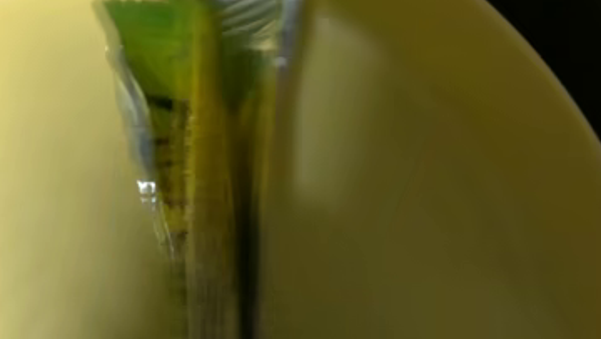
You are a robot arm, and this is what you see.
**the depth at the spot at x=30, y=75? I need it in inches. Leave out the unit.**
3.8

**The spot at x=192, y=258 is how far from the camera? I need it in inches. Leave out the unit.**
3.6

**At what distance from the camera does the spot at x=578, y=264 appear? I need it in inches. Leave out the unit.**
3.8

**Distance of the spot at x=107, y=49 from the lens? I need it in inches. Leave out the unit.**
3.8

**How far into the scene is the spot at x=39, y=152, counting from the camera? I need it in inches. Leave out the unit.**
3.8

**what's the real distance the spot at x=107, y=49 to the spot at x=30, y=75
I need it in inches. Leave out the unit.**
0.6

